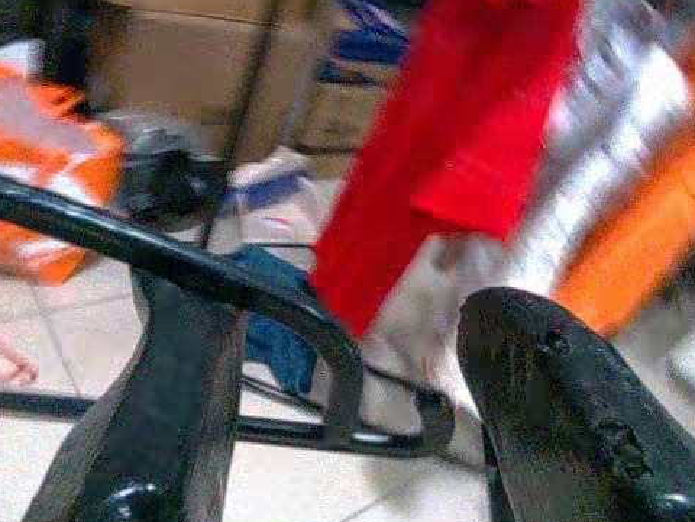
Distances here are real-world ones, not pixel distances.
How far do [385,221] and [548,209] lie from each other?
24.7cm

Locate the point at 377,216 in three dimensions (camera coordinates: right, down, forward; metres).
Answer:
(0.041, -0.063, 0.836)

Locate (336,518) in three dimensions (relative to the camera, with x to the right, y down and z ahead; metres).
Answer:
(-0.019, 0.416, 0.946)

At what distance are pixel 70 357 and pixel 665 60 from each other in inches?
36.97

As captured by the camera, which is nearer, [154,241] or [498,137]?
[154,241]

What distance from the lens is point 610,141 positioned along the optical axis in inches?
24.06

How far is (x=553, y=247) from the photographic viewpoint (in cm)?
64.7

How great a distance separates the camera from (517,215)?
634 millimetres

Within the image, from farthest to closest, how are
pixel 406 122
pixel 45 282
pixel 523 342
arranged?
pixel 45 282 → pixel 406 122 → pixel 523 342

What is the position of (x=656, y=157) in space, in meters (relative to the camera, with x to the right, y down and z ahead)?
(0.339, -0.114, 0.660)

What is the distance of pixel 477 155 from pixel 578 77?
10.96 inches

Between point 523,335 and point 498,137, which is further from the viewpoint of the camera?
point 498,137

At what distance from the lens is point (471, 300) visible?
0.347 ft

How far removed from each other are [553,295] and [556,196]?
116mm

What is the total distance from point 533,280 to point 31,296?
0.854 meters

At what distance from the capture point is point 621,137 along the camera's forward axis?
24.00 inches

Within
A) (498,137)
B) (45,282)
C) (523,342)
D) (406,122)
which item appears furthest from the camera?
(45,282)

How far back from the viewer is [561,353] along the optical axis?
76mm

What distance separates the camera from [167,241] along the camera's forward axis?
9.7 cm

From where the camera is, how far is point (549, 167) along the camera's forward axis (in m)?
0.676

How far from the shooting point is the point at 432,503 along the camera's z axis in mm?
1039

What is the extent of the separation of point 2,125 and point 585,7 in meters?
0.815

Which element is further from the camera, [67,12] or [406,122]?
[67,12]
